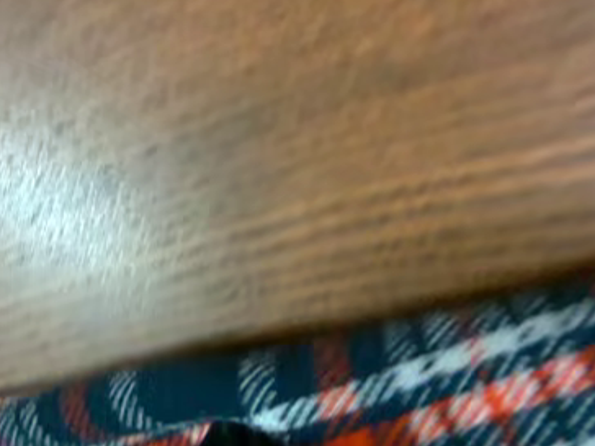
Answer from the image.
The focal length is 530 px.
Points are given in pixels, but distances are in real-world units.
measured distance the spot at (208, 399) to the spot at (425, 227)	46mm
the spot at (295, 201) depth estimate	91mm
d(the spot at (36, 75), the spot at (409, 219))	73mm
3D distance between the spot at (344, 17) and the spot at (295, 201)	30mm
